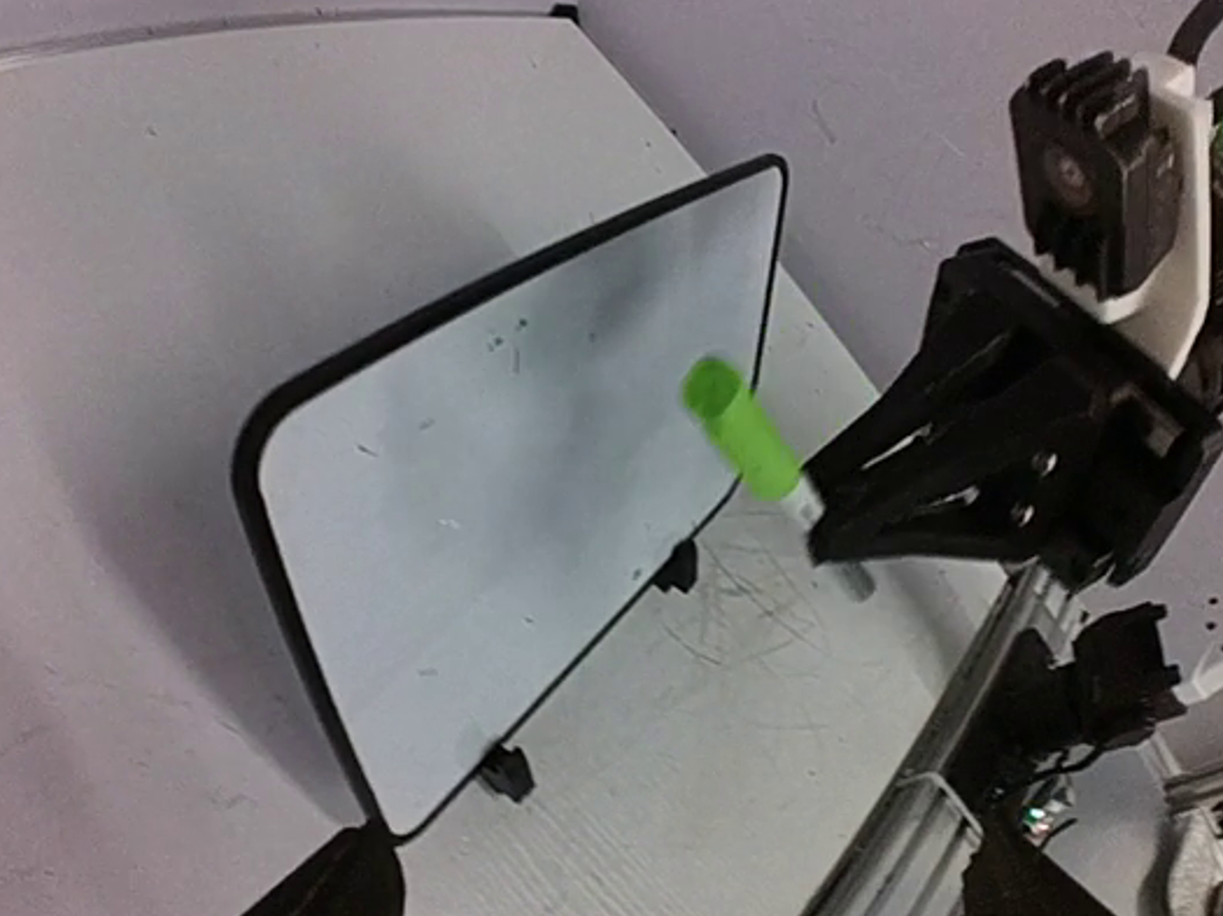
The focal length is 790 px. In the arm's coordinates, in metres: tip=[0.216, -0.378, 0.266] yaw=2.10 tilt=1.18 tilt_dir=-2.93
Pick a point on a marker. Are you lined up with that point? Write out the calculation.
Marker: pixel (744, 430)
Spot straight below the gripper: (305, 901)
Offset right in the image ≈ 0.017 m
Offset up in the image ≈ 0.083 m
Image right, in the arm's axes = (cos(yaw), sin(yaw)) = (cos(2.10), sin(2.10)) = (-0.505, 0.863)
Image up, in the arm's axes = (-sin(yaw), cos(yaw)) = (-0.863, -0.505)
Move = offset right × image right + offset up × image up = 0.017 × (-0.505, 0.863) + 0.083 × (-0.863, -0.505) = (-0.080, -0.027) m
Goal = tip + move = (0.216, -0.378) + (-0.080, -0.027) = (0.136, -0.405) m
Length of the move = √((-0.080)² + (-0.027)²) = 0.084 m
Lined up (within 0.02 m)? 0.084 ≥ 0.02, so no
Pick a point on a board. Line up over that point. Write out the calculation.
Board: pixel (474, 506)
Spot straight below the gripper: (305, 901)
Offset right in the image ≈ 0.005 m
Offset up in the image ≈ 0.122 m
Image right, in the arm's axes = (cos(yaw), sin(yaw)) = (cos(2.10), sin(2.10)) = (-0.505, 0.863)
Image up, in the arm's axes = (-sin(yaw), cos(yaw)) = (-0.863, -0.505)
Move = offset right × image right + offset up × image up = 0.005 × (-0.505, 0.863) + 0.122 × (-0.863, -0.505) = (-0.108, -0.057) m
Goal = tip + move = (0.216, -0.378) + (-0.108, -0.057) = (0.108, -0.435) m
Length of the move = √((-0.108)² + (-0.057)²) = 0.122 m
Lined up before moving (within 0.02 m)? 0.122 ≥ 0.02, so no
